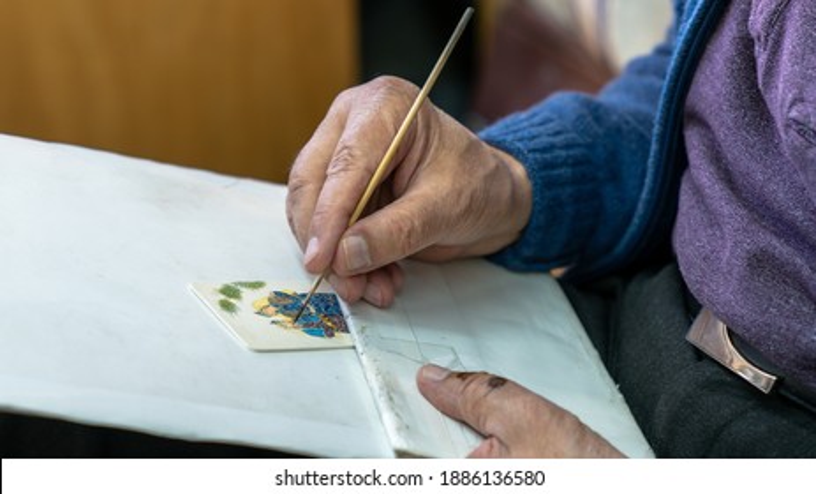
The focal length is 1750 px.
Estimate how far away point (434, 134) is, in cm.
86.1
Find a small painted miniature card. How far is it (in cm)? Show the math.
Pixel: (275, 314)
Edge pixels: (192, 291), (348, 330)
Span in the image = sqrt((348 - 192)^2 + (330 - 291)^2) = 161 px
Physical span ≈ 7.2 cm
Distance from the camera = focal length * physical span / span in the image = 1750 * 7.2 / 161 = 78.3 cm
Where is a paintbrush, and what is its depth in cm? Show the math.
Pixel: (395, 142)
Edge pixels: (293, 321), (469, 7)
Span in the image = sqrt((469 - 293)^2 + (321 - 7)^2) = 360 px
Physical span ≈ 16.8 cm
Distance from the camera = focal length * physical span / span in the image = 1750 * 16.8 / 360 = 81.7 cm
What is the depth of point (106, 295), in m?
0.76
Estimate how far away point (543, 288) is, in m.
0.91
